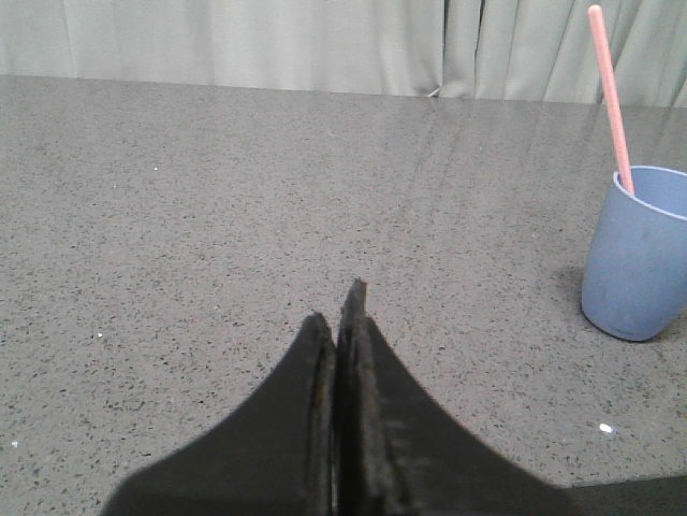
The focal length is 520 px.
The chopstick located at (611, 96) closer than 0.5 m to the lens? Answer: yes
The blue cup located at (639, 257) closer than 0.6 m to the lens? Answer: yes
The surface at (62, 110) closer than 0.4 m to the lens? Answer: no
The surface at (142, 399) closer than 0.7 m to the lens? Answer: yes
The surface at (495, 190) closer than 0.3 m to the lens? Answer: no
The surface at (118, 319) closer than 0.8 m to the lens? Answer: yes
